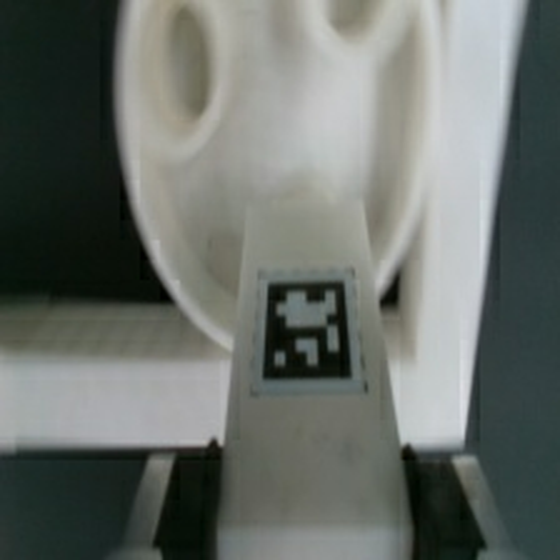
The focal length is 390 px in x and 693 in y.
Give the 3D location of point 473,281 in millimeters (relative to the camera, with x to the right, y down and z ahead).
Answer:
(64, 1, 133)

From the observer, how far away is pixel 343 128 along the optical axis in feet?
0.478

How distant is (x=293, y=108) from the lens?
5.74 inches

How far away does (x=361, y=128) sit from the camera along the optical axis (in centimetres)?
14.5

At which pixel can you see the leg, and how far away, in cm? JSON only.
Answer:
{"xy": [311, 376], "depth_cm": 8.1}

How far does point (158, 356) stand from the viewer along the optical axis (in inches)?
5.70

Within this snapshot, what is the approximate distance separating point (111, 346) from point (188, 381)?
0.031 metres

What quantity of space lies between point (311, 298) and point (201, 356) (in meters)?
0.066

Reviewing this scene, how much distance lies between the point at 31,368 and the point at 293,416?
4.59 inches

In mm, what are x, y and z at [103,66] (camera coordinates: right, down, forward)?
(-70, -46, 154)

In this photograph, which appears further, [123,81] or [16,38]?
[16,38]

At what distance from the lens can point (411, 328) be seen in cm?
14.8

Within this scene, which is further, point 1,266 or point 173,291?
point 1,266

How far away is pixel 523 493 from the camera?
0.598 ft

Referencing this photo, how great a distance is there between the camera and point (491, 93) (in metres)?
0.121

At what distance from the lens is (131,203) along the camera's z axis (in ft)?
0.537

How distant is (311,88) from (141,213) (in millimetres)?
65

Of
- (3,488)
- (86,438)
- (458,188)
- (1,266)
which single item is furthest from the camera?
(3,488)

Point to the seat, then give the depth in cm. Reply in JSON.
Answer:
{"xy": [238, 151], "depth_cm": 14.9}
